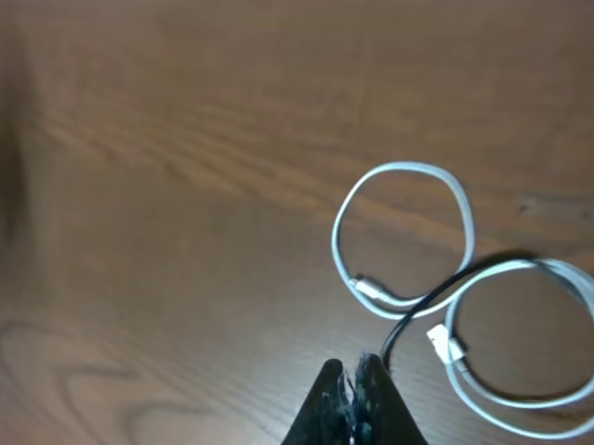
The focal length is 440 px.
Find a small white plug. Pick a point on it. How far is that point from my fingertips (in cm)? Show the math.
Where the fingertips would meet: at (339, 405), depth ≈ 9.5 cm
Small white plug: at (448, 348), depth ≈ 30.0 cm
Forward = object depth - fingertip depth = 30.0 - 9.5 = 20.5 cm
Right of the fingertips ≈ 7.4 cm
Down from the fingertips ≈ 3.7 cm
Total distance = sqrt(forward^2 + right^2 + down^2) = sqrt(20.5^2 + 7.4^2 + 3.7^2) = 22.1 cm
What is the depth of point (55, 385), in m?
0.433
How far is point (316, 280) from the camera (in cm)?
34.3
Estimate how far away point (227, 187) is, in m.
0.384
